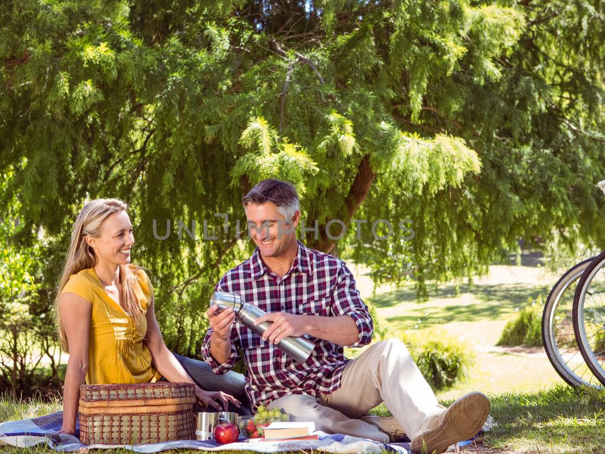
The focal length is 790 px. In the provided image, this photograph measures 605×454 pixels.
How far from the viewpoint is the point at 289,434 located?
2.80 m

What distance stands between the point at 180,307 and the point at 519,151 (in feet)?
10.4

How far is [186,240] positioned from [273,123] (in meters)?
2.24

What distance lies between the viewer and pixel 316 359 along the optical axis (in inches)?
122

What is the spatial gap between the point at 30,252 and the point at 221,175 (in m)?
2.24

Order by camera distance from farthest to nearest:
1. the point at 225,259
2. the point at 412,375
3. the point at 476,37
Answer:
the point at 225,259 → the point at 476,37 → the point at 412,375

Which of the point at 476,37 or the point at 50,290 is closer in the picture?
the point at 476,37

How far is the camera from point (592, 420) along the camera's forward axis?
134 inches

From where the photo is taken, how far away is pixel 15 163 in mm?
5453

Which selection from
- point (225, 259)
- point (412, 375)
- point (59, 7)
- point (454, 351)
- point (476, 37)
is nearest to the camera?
point (412, 375)

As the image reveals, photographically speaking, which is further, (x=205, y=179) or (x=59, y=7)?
(x=205, y=179)

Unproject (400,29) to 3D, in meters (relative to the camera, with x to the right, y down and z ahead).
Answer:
(0.63, -1.27, 5.11)

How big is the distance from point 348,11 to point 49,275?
10.9 feet

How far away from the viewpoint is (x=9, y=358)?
8.48 meters

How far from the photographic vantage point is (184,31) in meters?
5.46

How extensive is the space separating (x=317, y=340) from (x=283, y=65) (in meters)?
2.38

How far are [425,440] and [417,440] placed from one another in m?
0.03

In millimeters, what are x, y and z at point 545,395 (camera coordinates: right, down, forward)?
(1232, 852, 4046)

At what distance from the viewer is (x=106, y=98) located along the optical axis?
5.07m

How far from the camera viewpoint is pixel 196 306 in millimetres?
6713

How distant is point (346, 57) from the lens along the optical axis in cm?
522

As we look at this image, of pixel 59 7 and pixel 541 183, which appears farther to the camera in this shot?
pixel 541 183

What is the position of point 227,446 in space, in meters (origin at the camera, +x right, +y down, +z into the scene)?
(-0.26, 0.77, 2.76)
